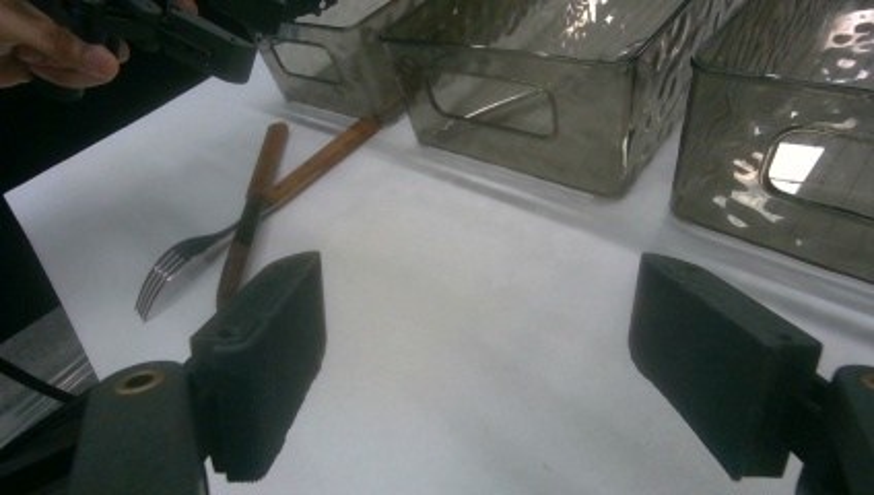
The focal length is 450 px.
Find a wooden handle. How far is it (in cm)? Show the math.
Pixel: (361, 128)
Opposite edges: (268, 203), (376, 120)
Apparent size = √((376 - 268)² + (203 - 120)²) = 136 px
Real size ≈ 10.1 cm
Distance from the camera = focal length × real size / apparent size = 450 × 10.1 / 136 = 33.4 cm
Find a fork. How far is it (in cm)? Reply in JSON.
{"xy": [190, 248], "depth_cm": 27.6}
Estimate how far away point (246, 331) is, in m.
0.068
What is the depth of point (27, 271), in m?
1.141
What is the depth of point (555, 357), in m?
0.185
